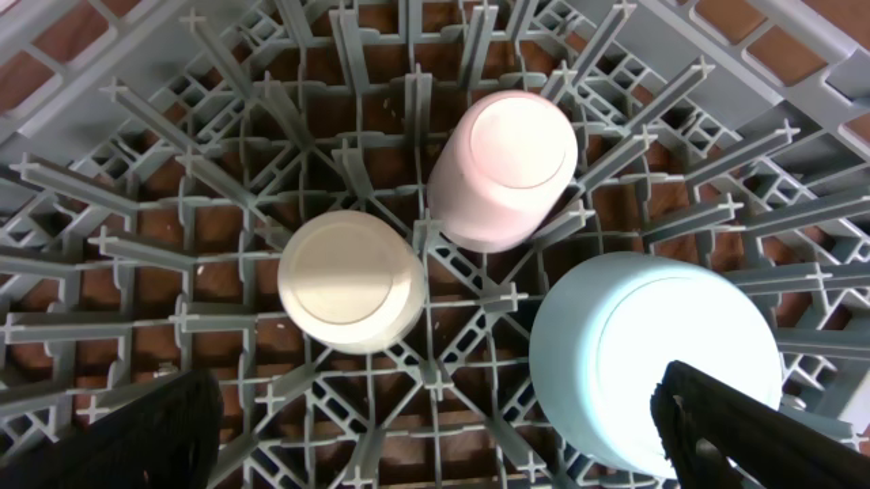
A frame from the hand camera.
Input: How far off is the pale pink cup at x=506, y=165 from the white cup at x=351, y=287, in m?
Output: about 0.088 m
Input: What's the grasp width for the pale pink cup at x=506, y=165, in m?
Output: about 0.057 m
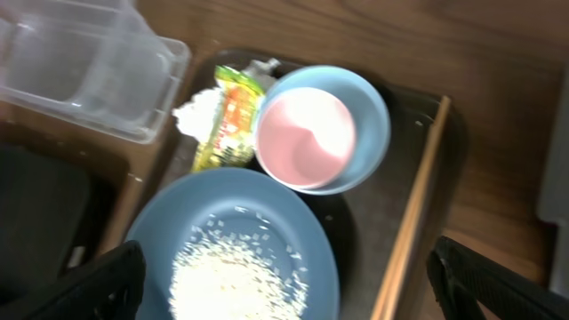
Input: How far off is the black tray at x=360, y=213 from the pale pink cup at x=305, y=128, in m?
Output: about 0.108 m
